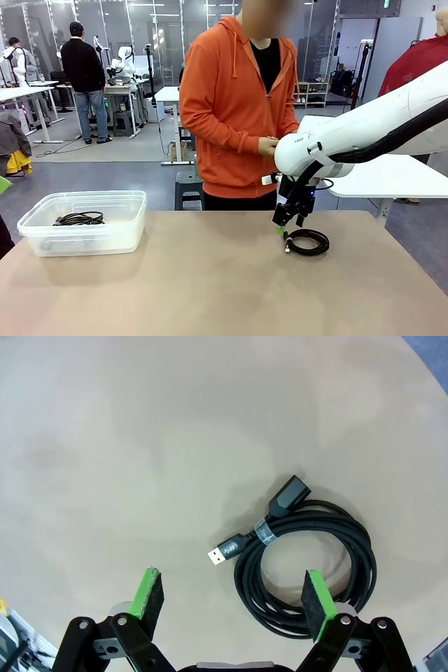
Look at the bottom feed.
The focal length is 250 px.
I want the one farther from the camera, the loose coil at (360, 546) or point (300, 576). Point (300, 576)
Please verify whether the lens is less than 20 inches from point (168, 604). Yes
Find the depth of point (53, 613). About 28.6 centimeters
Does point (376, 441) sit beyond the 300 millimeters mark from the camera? No
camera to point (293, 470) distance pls About 18.5 centimeters
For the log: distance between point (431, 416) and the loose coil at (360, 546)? About 13.0 centimeters
